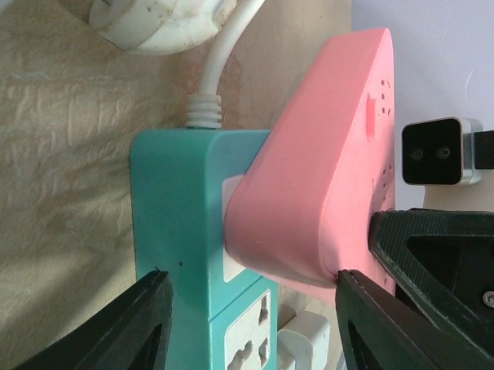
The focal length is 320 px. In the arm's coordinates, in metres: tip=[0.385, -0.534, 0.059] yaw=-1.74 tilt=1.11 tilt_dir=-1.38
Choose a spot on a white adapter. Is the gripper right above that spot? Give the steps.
White adapter: pixel (147, 15)
Spot straight below the gripper: (229, 282)
Gap right in the picture ≈ -0.024 m
Gap up in the picture ≈ 0.073 m
Picture right, in the arm's axes = (cos(yaw), sin(yaw)) = (cos(-1.74), sin(-1.74)) = (-0.168, -0.986)
Picture up, in the arm's axes = (-sin(yaw), cos(yaw)) = (0.986, -0.168)
Move = gap right × picture right + gap up × picture up = -0.024 × (-0.168, -0.986) + 0.073 × (0.986, -0.168) = (0.076, 0.011) m
New position = tip + move = (0.385, -0.534) + (0.076, 0.011) = (0.461, -0.523) m
Length of the move = √(0.076² + 0.011²) = 0.077 m
Lined up (within 0.02 m)? 0.077 ≥ 0.02, so no
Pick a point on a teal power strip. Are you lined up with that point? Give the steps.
Teal power strip: pixel (181, 168)
Spot straight below the gripper: (229, 282)
Gap right in the picture ≈ -0.010 m
Gap up in the picture ≈ 0.037 m
Picture right, in the arm's axes = (cos(yaw), sin(yaw)) = (cos(-1.74), sin(-1.74)) = (-0.168, -0.986)
Picture up, in the arm's axes = (-sin(yaw), cos(yaw)) = (0.986, -0.168)
Move = gap right × picture right + gap up × picture up = -0.010 × (-0.168, -0.986) + 0.037 × (0.986, -0.168) = (0.038, 0.004) m
New position = tip + move = (0.385, -0.534) + (0.038, 0.004) = (0.423, -0.530) m
Length of the move = √(0.038² + 0.004²) = 0.038 m
Lined up (within 0.02 m)? 0.038 ≥ 0.02, so no
